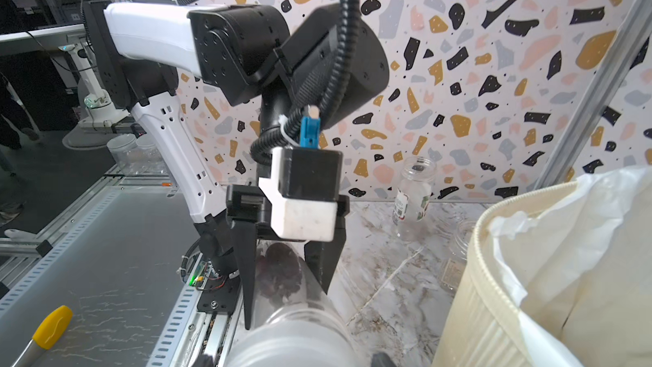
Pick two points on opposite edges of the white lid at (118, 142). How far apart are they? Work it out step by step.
Actual size ≈ 9.1 cm
Edges: (106, 145), (135, 138)
Apparent size = √((135 - 106)² + (145 - 138)²) = 30 px
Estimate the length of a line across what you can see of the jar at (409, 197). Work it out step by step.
Actual size ≈ 6.5 cm
Edges: (396, 196), (429, 201)
Apparent size = √((429 - 396)² + (201 - 196)²) = 33 px
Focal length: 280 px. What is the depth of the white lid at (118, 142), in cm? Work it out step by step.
Depth = focal length × actual size / apparent size = 280 × 9.1 / 30 = 84.9 cm
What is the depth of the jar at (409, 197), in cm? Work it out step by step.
Depth = focal length × actual size / apparent size = 280 × 6.5 / 33 = 55.2 cm
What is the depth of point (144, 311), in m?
0.52
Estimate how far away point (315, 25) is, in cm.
18.8
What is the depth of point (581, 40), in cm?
54.7
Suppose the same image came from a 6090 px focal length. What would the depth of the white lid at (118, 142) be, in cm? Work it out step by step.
Depth = focal length × actual size / apparent size = 6090 × 9.1 / 30 = 1847.3 cm
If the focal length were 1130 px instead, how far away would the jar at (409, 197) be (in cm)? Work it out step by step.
Depth = focal length × actual size / apparent size = 1130 × 6.5 / 33 = 222.6 cm
